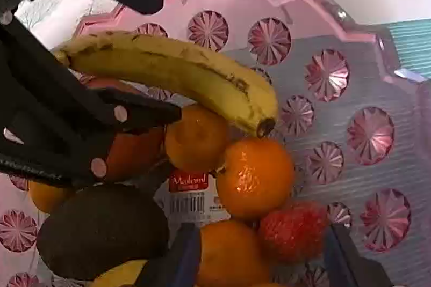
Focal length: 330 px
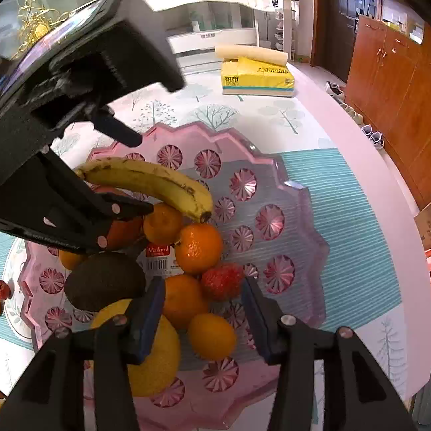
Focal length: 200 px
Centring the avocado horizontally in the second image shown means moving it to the right.
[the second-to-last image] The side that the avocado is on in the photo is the left.
